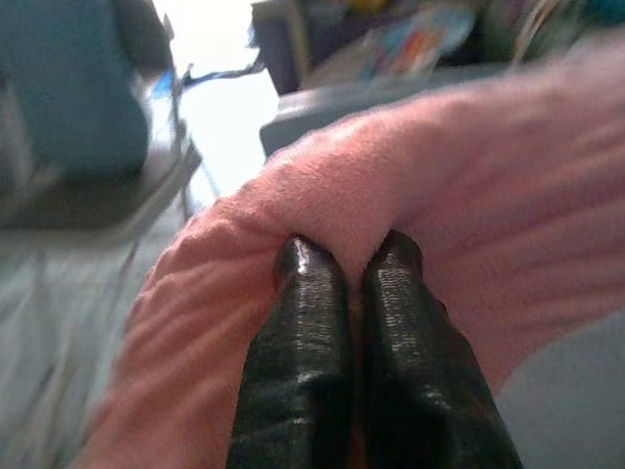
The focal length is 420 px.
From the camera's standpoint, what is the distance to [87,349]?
1072mm

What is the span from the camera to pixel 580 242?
100 millimetres

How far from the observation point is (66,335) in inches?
44.03

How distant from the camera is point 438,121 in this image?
108 millimetres

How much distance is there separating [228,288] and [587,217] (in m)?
0.092

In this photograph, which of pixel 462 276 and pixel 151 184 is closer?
pixel 462 276

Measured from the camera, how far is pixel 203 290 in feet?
0.365

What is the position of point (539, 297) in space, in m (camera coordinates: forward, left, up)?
(0.096, -0.053, -0.015)

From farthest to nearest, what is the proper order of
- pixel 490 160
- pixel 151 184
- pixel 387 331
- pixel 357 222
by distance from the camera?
pixel 151 184 > pixel 490 160 > pixel 357 222 > pixel 387 331

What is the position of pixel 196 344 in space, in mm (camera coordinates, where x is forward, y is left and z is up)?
(103, 28, -27)

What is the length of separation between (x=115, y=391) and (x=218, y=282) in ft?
0.121

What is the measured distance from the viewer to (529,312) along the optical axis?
0.310 feet

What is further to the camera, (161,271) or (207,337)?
(161,271)

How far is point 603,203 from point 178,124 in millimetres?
868

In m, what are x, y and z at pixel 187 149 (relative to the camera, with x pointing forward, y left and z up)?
(0.932, 0.277, 0.189)

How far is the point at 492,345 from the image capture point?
0.094m

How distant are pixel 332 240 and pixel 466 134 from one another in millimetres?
53

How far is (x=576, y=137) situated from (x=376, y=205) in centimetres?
6.9

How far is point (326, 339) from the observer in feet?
0.203

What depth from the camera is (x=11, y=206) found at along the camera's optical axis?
868 mm

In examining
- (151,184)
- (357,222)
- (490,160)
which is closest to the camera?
(357,222)

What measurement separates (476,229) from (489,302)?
0.063ft
